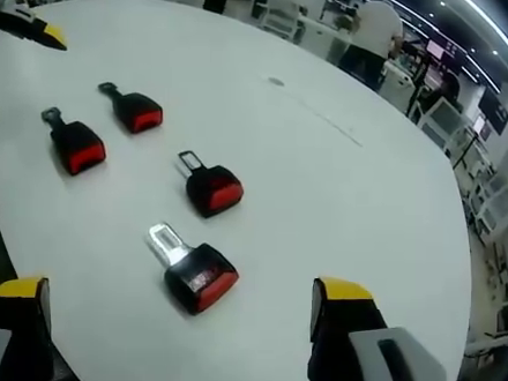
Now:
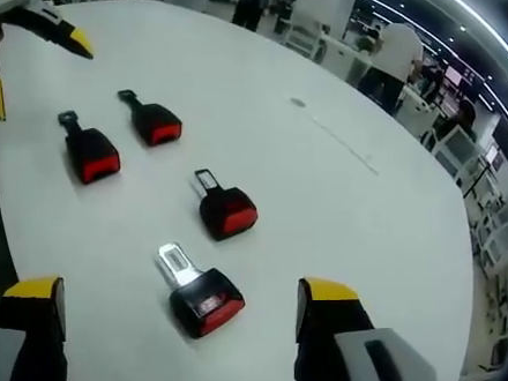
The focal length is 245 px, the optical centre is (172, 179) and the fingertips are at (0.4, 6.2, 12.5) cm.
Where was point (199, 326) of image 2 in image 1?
[195, 301]
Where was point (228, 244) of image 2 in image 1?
[216, 220]
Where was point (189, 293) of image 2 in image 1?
[182, 270]
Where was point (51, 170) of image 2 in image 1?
[38, 164]
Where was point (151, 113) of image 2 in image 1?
[132, 102]
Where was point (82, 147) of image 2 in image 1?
[67, 140]
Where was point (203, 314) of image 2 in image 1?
[198, 288]
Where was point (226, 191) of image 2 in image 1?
[210, 169]
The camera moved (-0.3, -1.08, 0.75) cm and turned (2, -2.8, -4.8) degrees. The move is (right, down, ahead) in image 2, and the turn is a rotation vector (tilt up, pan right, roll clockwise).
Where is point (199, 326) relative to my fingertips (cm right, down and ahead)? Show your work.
Match in image 1: (195, 301)
Lens distortion: too large to triangulate
Estimated depth ≈ 16.8 cm
Right of the camera ≈ 2.1 cm
Down from the camera ≈ 11.6 cm
From the fingertips = (right, down, depth) − fingertips = (2.1, 11.6, 16.8) − (0.4, 6.2, 12.5) = (1.7, 5.4, 4.3) cm
Is that point where the fingertips would close? no
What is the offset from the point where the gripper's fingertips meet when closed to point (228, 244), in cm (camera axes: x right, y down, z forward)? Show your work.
Match in image 1: (216, 220)
Lens distortion: too large to triangulate
Estimated depth ≈ 25.1 cm
Right of the camera ≈ 6.0 cm
Down from the camera ≈ 6.9 cm
From the fingertips = (right, down, depth) − fingertips = (6.0, 6.9, 25.1) − (0.4, 6.2, 12.5) = (5.6, 0.7, 12.6) cm
Is that point where the fingertips would close? no
